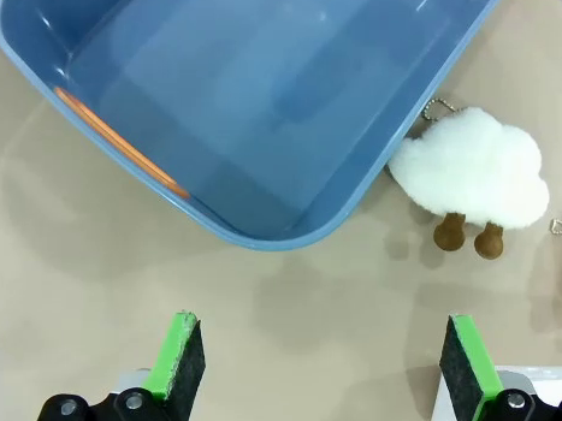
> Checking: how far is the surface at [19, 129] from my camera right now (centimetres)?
25.1 centimeters
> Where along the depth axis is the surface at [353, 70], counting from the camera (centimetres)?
26.7 centimeters
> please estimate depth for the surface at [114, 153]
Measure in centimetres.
16.3 centimeters
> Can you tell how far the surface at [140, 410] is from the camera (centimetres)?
9.7 centimeters
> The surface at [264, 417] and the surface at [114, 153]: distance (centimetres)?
17.7 centimeters
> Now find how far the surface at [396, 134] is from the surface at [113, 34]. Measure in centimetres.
20.0 centimeters
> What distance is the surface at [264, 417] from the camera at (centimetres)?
24.4 centimeters
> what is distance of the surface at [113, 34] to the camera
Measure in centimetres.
25.8 centimeters
